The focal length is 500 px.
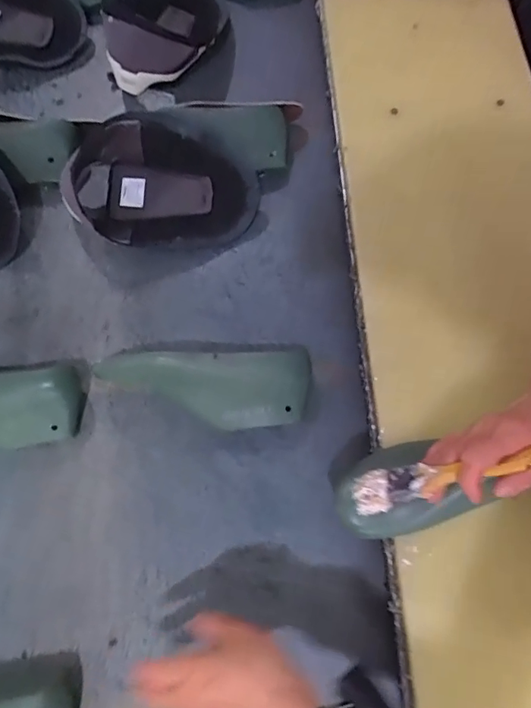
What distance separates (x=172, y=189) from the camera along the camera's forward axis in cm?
67.9

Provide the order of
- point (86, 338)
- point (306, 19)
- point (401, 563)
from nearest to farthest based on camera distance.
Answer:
point (401, 563)
point (86, 338)
point (306, 19)

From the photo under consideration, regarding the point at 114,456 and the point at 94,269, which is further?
the point at 94,269

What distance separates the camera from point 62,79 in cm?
77.3

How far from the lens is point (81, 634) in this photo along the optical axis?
51.3 centimetres

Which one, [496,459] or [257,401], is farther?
[257,401]

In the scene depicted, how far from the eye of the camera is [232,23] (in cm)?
79.7

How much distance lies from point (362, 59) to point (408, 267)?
1.024 feet

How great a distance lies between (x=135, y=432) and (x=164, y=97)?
50.8 cm

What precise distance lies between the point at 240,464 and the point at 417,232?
0.360m

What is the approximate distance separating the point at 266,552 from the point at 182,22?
2.649 ft

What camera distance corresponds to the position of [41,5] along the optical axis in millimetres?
778

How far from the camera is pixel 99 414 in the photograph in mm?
598

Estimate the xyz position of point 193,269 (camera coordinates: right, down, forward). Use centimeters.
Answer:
(-9.3, -10.8, 65.2)

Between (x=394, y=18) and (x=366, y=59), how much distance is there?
0.291ft

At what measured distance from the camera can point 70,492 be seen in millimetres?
559

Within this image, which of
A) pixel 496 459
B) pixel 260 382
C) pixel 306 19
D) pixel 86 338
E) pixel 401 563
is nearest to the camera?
pixel 496 459

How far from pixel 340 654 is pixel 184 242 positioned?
20.22 inches

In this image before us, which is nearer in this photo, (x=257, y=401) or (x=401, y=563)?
(x=401, y=563)

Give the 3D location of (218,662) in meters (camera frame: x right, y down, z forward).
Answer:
(-0.037, 0.244, 0.382)

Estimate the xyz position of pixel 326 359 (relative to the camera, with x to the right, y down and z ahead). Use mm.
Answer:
(75, 8, 615)

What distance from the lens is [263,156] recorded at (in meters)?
0.692

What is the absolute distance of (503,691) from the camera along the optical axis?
1.540 ft
